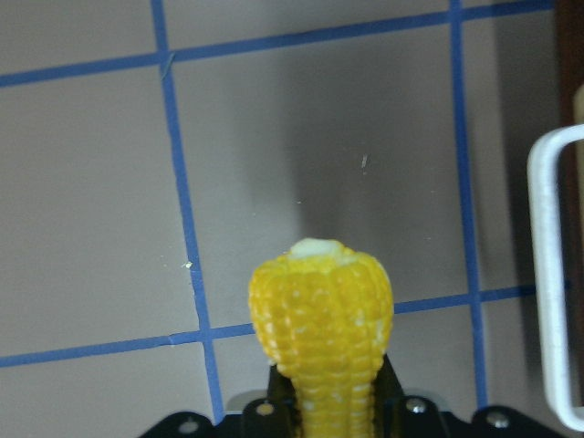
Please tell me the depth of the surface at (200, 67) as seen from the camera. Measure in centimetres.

Estimated at 35.3 centimetres.

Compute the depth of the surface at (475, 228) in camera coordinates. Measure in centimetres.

Somewhere near 37.1 centimetres.

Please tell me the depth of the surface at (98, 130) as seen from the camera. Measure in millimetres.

I'd say 359 millimetres.

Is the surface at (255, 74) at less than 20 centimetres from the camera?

no

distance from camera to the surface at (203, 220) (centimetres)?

Maybe 37.1 centimetres.

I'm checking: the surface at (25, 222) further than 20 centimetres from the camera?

yes

